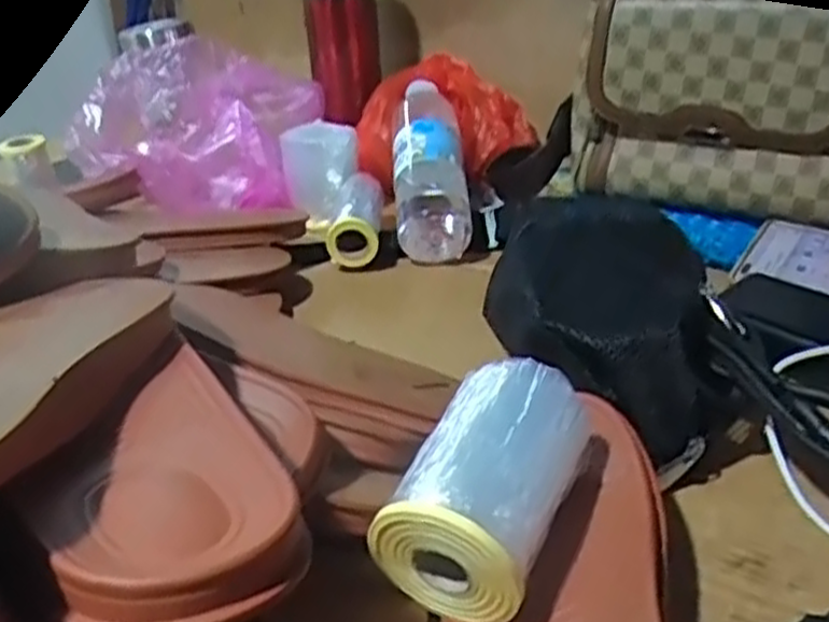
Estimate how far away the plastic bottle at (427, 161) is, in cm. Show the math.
Edges: (420, 79), (438, 264)
Actual size ≈ 16.5 cm
Size in the image = √((438 - 420)² + (264 - 79)²) = 186 px
Focal length ≈ 850 px
Depth = focal length × actual size / size in the image = 850 × 16.5 / 186 = 75.4 cm
